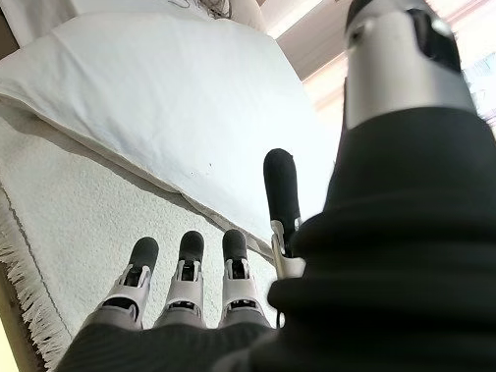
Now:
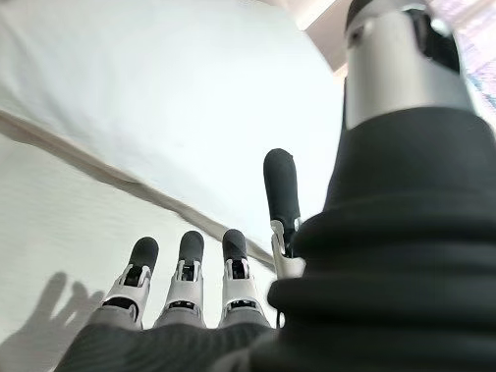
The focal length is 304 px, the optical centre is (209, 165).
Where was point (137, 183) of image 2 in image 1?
[174, 192]
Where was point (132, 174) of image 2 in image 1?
[171, 185]
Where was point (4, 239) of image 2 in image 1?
[69, 235]
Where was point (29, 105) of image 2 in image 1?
[90, 125]
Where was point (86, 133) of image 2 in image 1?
[136, 151]
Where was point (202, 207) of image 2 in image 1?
[223, 213]
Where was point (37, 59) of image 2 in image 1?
[97, 86]
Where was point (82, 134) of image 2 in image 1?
[132, 151]
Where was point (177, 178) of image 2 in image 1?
[205, 189]
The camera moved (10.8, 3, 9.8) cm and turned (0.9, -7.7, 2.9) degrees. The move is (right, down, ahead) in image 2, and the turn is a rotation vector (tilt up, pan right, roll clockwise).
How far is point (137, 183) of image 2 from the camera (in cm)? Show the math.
Same point in image 1: (174, 192)
Lens distortion: small
Corrected for the turn = (174, 192) rotated by (-0.9, 7.7, -2.9) degrees = (216, 197)
Parallax in x = 216 − 137 = 79 px
Pixels from centre = 216 − 209 = 7 px
Depth = (focal length × move right − pixels from centre × move ahead) ÷ parallax = (304 × 10.8 − 7 × 9.8) ÷ 79 = (3283.2 − 68.6) ÷ 79 = 3214.6 ÷ 79 = 40.7 cm
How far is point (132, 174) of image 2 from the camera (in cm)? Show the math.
Same point in image 1: (171, 185)
Lens distortion: small
Corrected for the turn = (171, 185) rotated by (-0.9, 7.7, -2.9) degrees = (213, 190)
Parallax in x = 213 − 132 = 81 px
Pixels from centre = 213 − 209 = 4 px
Depth = (focal length × move right − pixels from centre × move ahead) ÷ parallax = (304 × 10.8 − 4 × 9.8) ÷ 81 = (3283.2 − 39.2) ÷ 81 = 3244 ÷ 81 = 40.0 cm
